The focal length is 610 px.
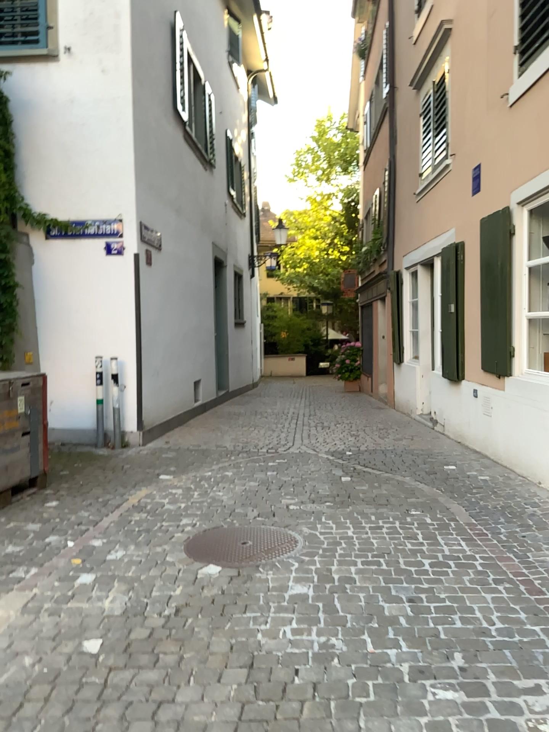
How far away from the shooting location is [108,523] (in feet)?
13.5

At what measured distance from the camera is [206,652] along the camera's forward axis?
8.00 ft

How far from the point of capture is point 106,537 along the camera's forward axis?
383cm

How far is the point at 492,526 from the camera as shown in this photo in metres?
3.92

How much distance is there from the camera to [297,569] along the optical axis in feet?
10.7

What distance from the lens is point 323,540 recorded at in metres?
3.70

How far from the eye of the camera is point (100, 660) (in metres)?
2.41

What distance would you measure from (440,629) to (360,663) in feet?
1.46

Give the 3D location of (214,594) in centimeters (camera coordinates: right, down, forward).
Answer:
(-28, 114, 296)

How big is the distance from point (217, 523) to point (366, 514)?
1.02 m

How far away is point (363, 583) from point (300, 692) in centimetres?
97

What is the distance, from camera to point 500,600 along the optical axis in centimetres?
282

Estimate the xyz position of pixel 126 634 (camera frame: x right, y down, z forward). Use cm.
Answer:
(-63, 118, 261)

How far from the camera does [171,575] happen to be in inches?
127

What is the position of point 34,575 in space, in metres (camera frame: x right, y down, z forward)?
(-1.28, 1.16, 3.29)
